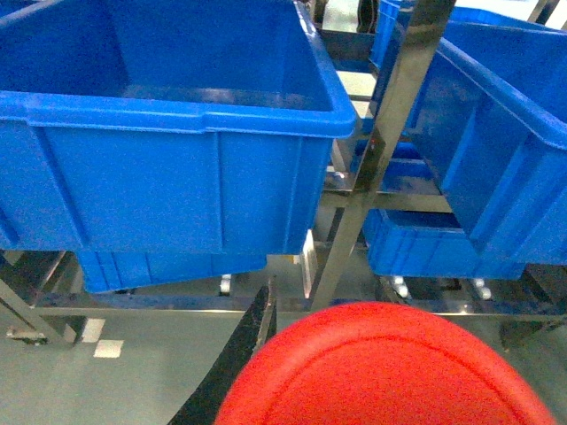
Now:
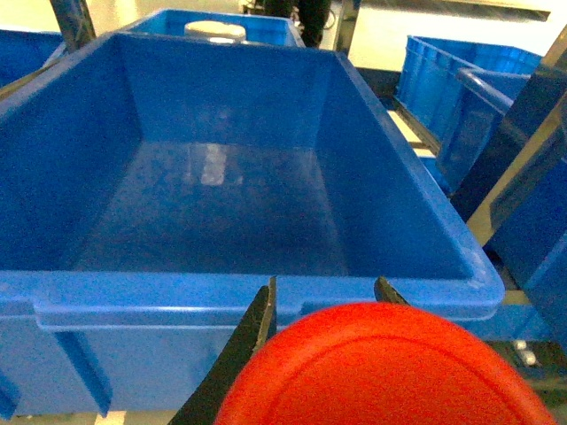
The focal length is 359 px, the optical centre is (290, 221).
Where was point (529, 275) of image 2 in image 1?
[443, 174]
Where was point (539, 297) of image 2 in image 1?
[455, 196]
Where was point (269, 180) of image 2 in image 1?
hidden
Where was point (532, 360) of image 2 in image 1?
[488, 296]
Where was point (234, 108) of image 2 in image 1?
[207, 55]
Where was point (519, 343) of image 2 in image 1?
[478, 281]
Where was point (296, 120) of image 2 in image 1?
[263, 66]
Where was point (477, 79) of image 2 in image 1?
hidden
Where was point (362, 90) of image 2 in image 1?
[305, 24]
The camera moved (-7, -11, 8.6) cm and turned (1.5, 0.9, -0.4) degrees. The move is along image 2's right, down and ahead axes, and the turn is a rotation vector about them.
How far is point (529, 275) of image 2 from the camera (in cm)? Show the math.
In image 1: (443, 174)
Lens distortion: small
With the camera's turn undone = (443, 174) rotated by (-1.5, -0.9, 0.4) degrees = (436, 185)
Parallax in x = 436 - 529 = -93 px
Pixels from centre = 436 - 290 = 146 px
Depth = (focal length * move right - pixels from centre * move ahead) / parallax = (359 * (-7) - 146 * 8.6) / (-93) = (-2513 - 1255.6) / (-93) = -3768.6 / (-93) = 40.5 cm
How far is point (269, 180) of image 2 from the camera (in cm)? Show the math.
In image 1: hidden, so can't triangulate
Depth by eye ≈ 56.1 cm
